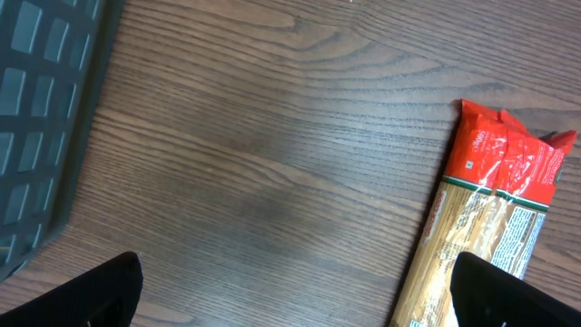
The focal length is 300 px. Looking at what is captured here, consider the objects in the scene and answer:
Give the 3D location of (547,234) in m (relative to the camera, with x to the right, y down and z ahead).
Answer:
(0.228, 0.063, 0.259)

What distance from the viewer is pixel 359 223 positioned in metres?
0.263

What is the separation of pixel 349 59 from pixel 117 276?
233mm

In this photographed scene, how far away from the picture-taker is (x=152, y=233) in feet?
0.883

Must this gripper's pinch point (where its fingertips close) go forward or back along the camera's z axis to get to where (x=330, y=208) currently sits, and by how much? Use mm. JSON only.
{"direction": "forward", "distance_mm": 168}

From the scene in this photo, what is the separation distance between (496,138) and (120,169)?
0.316 meters

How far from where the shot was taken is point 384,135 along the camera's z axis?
0.845ft

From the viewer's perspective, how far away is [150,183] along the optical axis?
26.6 cm

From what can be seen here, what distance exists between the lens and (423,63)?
0.252 meters

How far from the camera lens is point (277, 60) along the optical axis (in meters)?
0.255

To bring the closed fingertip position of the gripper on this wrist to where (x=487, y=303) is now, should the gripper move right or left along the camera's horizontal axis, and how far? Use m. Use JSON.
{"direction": "right", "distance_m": 0.049}

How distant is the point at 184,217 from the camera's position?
0.876 feet

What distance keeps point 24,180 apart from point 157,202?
95mm

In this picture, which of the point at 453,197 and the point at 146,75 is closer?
the point at 453,197

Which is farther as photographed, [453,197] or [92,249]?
[92,249]

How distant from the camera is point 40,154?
198 millimetres

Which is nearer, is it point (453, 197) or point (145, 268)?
point (453, 197)

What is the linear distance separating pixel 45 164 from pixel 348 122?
23.2 cm

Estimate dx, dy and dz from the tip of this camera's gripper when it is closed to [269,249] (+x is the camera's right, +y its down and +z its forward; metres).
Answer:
(-0.019, 0.043, 0.172)

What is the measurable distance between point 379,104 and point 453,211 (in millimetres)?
106

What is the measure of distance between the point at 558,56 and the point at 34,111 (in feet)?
1.305

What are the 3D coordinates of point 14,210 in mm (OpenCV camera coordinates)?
(-180, 30, 190)

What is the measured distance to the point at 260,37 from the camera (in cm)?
25.4

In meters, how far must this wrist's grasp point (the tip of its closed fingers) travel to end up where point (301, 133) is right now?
0.175

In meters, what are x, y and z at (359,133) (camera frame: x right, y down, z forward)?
(0.060, -0.027, 0.258)
